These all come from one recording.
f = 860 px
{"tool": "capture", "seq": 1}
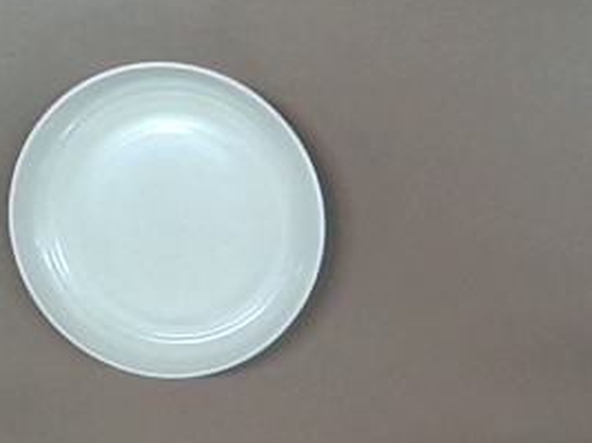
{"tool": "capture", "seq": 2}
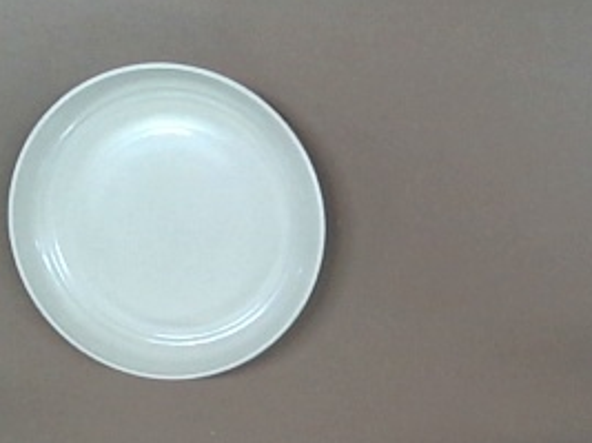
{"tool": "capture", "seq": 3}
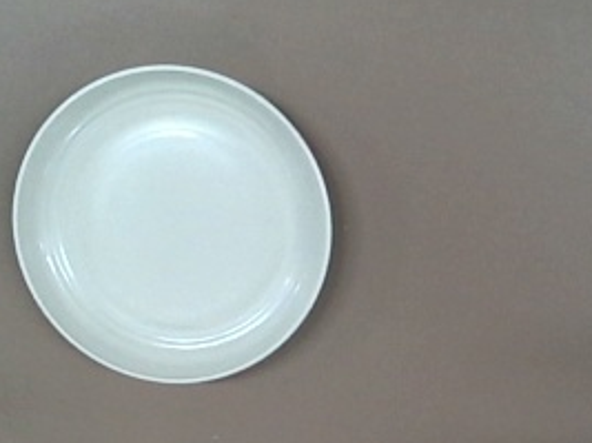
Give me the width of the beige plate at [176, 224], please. Approx. 0.202m
